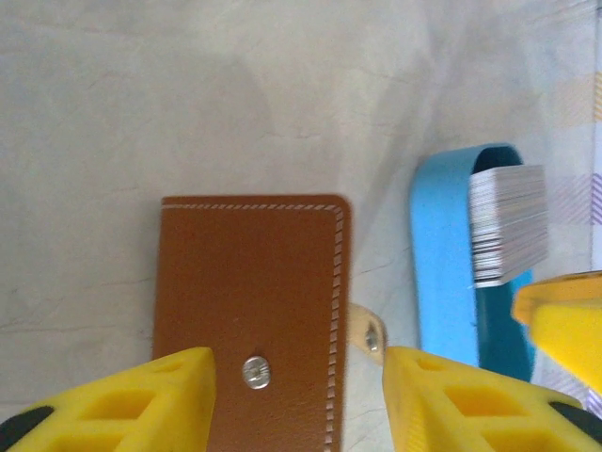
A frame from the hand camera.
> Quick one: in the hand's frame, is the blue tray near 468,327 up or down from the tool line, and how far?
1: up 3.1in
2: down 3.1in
2
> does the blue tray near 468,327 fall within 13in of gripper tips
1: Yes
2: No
1
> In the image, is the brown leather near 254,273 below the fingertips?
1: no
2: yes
1
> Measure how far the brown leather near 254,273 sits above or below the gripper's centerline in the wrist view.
up 0.4in
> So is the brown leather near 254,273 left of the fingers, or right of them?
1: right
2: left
2
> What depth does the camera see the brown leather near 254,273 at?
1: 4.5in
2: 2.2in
1
